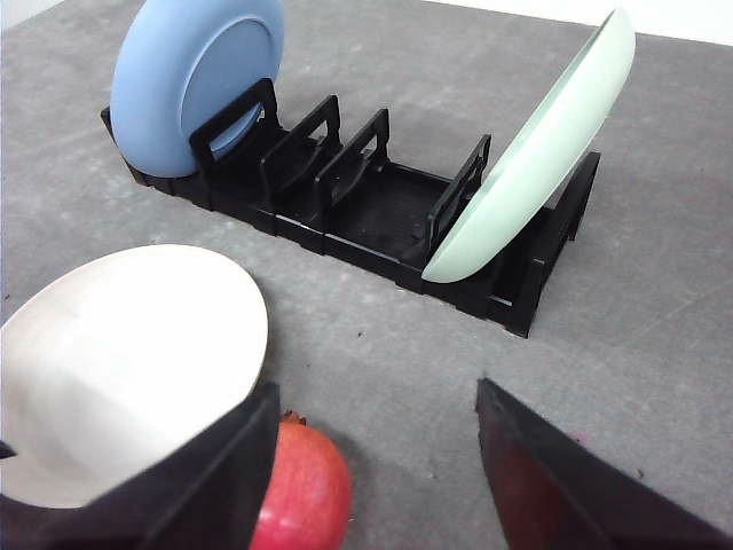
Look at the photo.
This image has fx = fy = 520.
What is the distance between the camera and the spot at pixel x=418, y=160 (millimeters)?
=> It's roughly 505 mm from the lens.
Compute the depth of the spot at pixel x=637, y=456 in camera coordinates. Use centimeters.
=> The spot at pixel x=637, y=456 sits about 30.7 cm away.
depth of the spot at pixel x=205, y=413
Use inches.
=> The camera is 13.5 in from the spot at pixel x=205, y=413.
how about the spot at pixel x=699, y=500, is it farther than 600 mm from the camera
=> No.
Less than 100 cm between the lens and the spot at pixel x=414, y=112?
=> Yes.
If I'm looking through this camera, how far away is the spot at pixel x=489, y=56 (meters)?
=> Close to 0.621 m.
